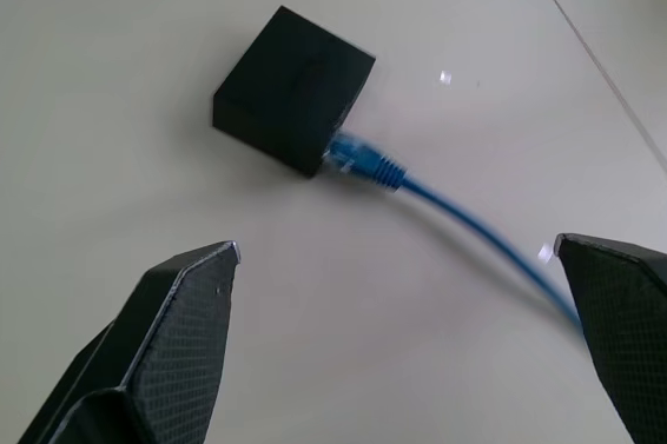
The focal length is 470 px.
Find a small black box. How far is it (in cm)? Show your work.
Location: (292, 87)
Opposite edges: (239, 61), (344, 118)
Size in the image = √((344 - 239)² + (118 - 61)²) = 119 px
True size ≈ 4.8 cm
Depth = focal length · true size / size in the image = 470 · 4.8 / 119 = 19.0 cm
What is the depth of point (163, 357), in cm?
6.5
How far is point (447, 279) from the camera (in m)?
0.19
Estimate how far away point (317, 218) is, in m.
0.18
